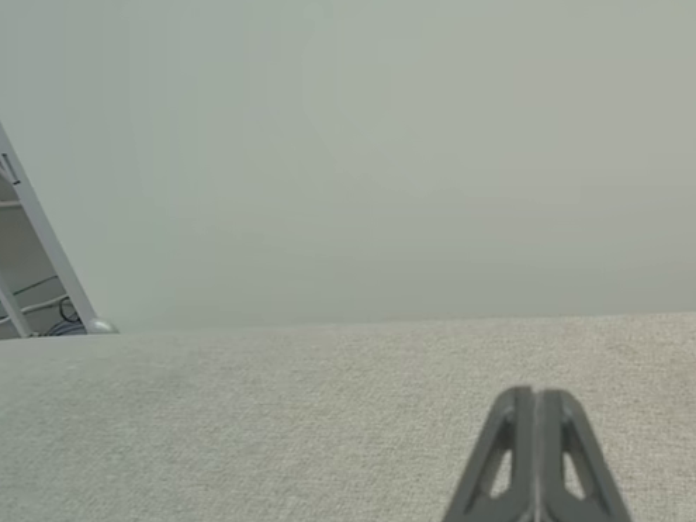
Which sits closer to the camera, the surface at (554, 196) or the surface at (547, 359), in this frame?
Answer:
The surface at (547, 359), I think.
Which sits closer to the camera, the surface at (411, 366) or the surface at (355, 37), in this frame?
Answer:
The surface at (411, 366), I think.
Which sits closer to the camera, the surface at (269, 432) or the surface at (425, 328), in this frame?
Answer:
The surface at (269, 432), I think.
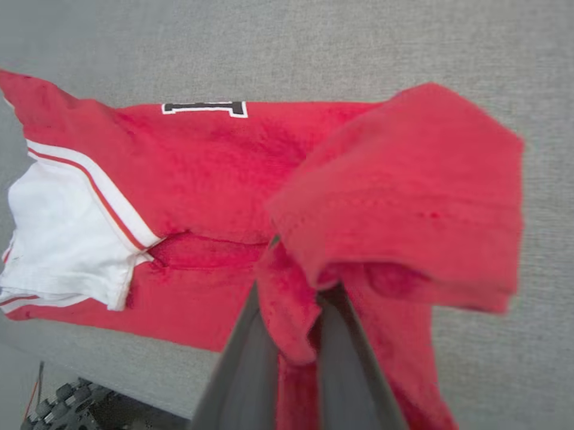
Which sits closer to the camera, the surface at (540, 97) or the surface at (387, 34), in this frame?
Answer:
The surface at (540, 97), I think.
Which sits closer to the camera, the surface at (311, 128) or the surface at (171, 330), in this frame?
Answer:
The surface at (311, 128), I think.
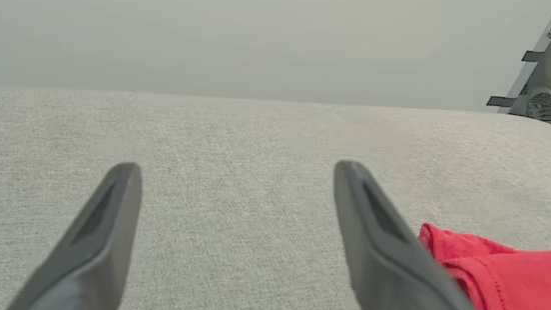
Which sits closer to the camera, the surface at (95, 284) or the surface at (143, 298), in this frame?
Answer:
The surface at (95, 284), I think.
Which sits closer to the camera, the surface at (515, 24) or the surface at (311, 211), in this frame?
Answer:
The surface at (311, 211), I think.
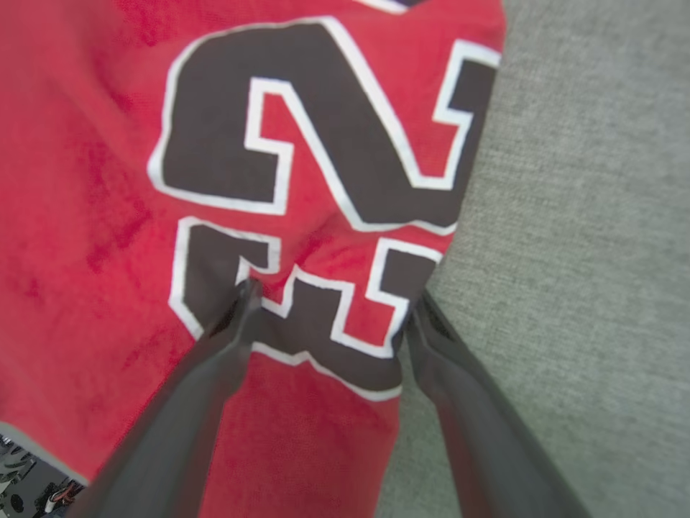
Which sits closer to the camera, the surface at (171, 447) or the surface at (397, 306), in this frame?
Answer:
The surface at (171, 447), I think.
